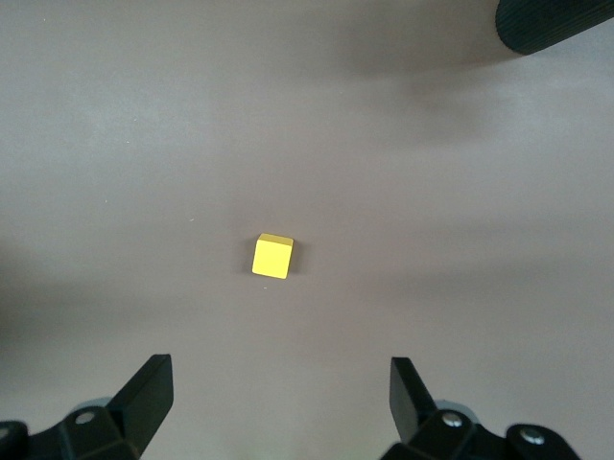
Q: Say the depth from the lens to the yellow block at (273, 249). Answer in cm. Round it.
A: 52 centimeters.
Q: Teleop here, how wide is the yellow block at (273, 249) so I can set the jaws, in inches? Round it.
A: 2 inches.
